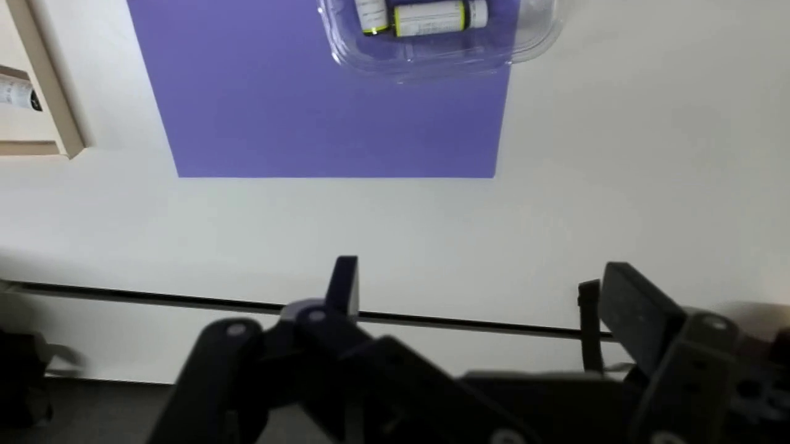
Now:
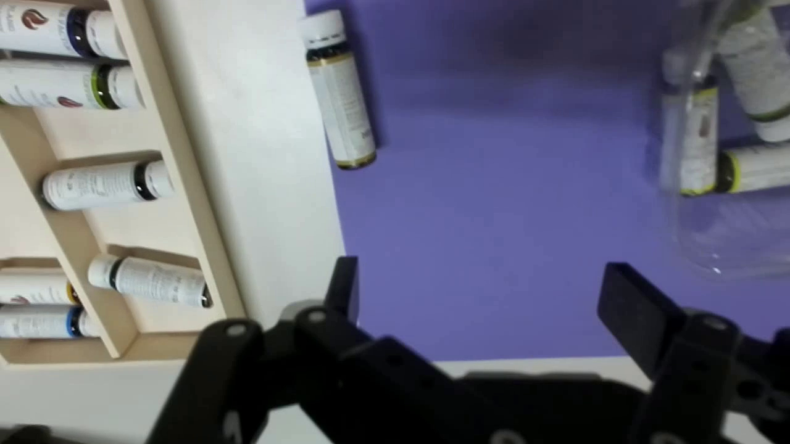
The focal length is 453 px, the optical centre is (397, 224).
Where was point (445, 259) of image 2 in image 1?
[224, 86]
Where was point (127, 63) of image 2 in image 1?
out of view
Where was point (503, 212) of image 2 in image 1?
[259, 47]
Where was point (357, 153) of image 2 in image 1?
out of view
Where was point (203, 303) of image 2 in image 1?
[33, 105]
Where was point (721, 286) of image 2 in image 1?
[424, 119]
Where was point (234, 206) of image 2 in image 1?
[54, 29]
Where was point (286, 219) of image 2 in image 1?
[96, 43]
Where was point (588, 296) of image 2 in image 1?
[334, 123]
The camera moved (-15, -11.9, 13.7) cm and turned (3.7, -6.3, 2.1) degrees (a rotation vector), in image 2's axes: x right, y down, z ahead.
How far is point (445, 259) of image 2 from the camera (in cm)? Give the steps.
Same point in image 1: (224, 86)
Lens distortion: small
With the camera's turn undone = (224, 86) rotated by (-3.7, 6.3, -2.1) degrees = (277, 127)
Disparity in x = 277 − 445 = -168 px
Pixels from centre = 277 − 397 = -120 px
Depth = (focal length × move right − pixels from centre × move ahead) ÷ disparity = (453 × (-15) − (-120) × 13.7) ÷ (-168) = (-6795 − (-1644)) ÷ (-168) = -5151 ÷ (-168) = 30.7 cm
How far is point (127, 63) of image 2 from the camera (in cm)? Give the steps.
Same point in image 1: out of view, so can't triangulate
Depth by eye ≈ 23.7 cm
